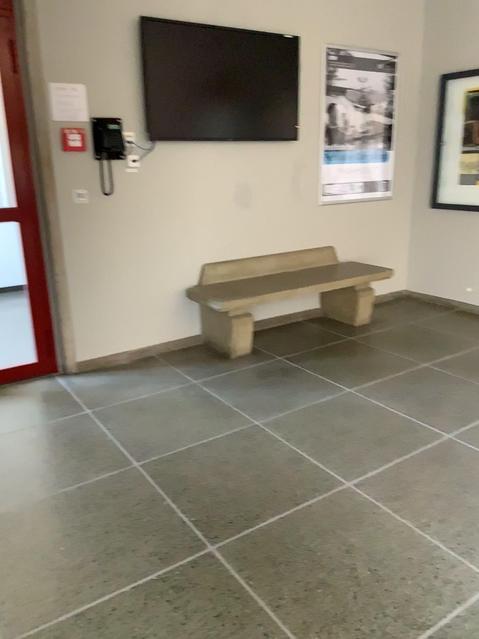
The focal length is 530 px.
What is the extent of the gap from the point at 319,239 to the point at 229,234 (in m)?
0.91

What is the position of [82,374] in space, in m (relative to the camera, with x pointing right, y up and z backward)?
(-1.03, -0.41, -3.53)

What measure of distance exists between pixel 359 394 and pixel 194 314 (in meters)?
1.45

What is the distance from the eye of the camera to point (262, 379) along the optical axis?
11.0ft

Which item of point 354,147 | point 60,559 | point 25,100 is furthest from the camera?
point 354,147

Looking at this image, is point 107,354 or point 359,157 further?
point 359,157

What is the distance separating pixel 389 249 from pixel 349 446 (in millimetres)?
2836

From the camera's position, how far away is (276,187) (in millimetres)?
4211

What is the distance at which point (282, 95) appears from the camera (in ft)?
13.1

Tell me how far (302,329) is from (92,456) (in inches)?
85.5

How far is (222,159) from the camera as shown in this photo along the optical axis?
388cm

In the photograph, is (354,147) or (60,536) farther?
(354,147)

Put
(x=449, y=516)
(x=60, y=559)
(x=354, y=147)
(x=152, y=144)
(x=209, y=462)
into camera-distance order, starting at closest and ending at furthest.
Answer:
(x=60, y=559), (x=449, y=516), (x=209, y=462), (x=152, y=144), (x=354, y=147)

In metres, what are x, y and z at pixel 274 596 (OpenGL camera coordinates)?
(0.11, -0.91, -1.70)

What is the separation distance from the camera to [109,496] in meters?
2.21

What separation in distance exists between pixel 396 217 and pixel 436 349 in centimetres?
163

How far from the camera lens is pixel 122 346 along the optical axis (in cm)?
378

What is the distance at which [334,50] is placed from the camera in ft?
13.8

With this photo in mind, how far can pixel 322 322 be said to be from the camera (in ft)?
14.6

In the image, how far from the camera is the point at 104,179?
3432mm

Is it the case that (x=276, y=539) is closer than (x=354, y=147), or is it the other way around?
(x=276, y=539)

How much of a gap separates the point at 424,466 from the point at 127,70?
2.86 metres

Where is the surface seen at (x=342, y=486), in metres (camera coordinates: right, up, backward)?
(0.44, -0.73, -2.25)
